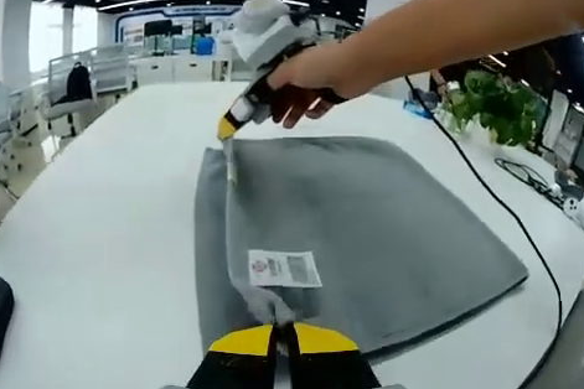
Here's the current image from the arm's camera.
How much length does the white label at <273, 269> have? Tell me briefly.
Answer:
That's around 54mm.
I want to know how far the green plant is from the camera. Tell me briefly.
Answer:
It's roughly 626mm from the lens.
